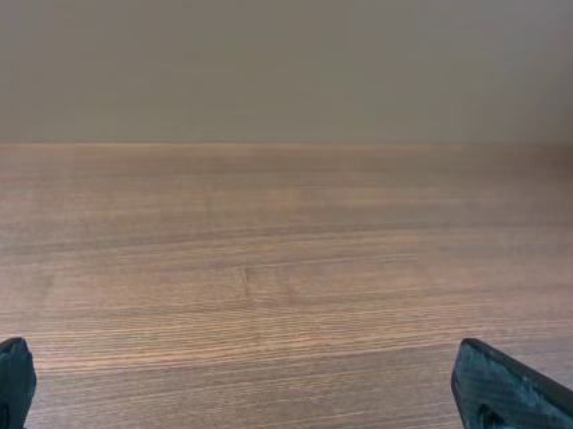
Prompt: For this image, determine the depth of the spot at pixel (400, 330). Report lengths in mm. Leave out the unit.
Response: 351

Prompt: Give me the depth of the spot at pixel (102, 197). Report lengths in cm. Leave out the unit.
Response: 46.0

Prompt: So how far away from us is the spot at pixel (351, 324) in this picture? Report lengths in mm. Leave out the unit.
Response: 351

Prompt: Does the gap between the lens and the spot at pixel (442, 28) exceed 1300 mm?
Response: Nope.

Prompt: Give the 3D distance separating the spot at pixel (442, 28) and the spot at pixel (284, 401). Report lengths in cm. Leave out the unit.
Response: 53.7

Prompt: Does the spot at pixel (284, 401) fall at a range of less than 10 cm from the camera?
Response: Nope.

